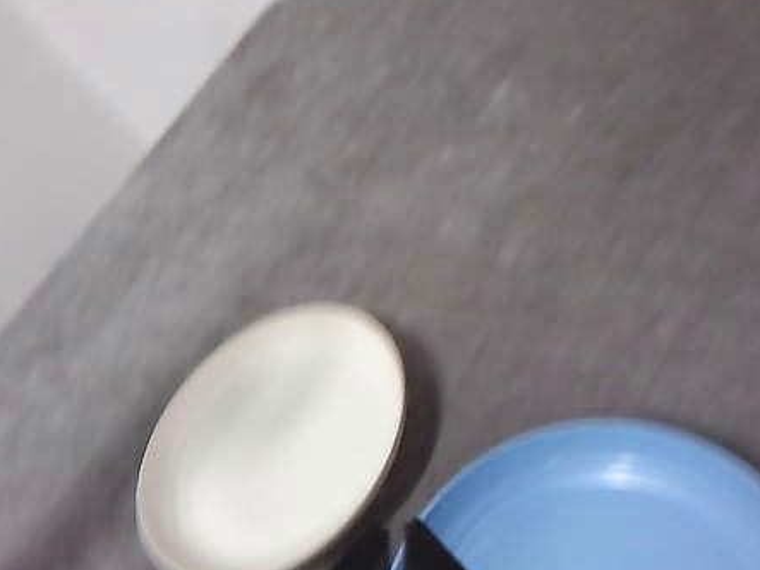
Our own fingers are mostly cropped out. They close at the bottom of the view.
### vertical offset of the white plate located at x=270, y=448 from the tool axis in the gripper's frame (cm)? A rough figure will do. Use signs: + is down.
17

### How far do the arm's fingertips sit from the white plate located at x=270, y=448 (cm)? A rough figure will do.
40

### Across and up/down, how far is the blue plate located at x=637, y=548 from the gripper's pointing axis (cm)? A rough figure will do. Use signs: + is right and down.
(11, 14)

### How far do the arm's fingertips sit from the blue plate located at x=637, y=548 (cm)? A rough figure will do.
27

